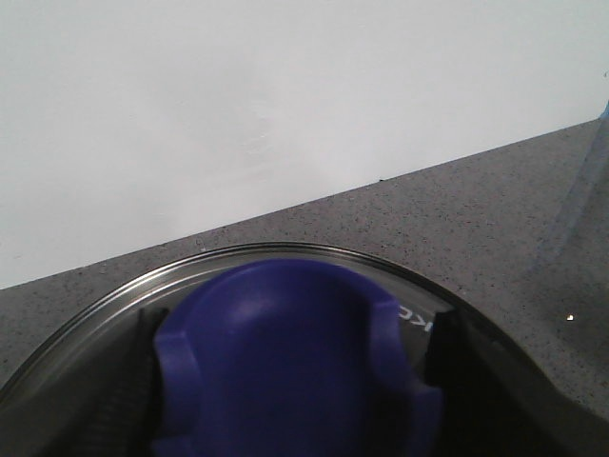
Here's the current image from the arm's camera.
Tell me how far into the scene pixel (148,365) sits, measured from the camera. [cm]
8.4 centimeters

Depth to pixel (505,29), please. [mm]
448 millimeters

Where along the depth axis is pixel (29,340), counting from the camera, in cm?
31.7 centimeters

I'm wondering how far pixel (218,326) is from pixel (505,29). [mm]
445 millimeters

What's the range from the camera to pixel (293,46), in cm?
35.2 centimeters

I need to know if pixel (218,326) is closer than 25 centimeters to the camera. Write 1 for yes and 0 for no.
1

